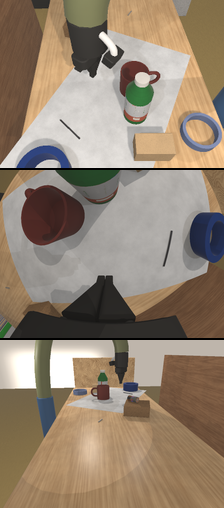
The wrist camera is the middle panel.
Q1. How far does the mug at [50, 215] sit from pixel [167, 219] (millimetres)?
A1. 222 mm

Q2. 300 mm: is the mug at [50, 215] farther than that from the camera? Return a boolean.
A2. false

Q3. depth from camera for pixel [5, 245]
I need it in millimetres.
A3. 180 mm

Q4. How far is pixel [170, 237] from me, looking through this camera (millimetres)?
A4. 178 mm

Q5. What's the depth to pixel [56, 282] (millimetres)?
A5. 209 mm

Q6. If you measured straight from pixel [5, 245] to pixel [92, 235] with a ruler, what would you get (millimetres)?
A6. 262 mm

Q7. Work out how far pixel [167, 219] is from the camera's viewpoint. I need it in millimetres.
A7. 171 mm

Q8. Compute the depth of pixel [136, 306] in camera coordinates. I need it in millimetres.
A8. 231 mm

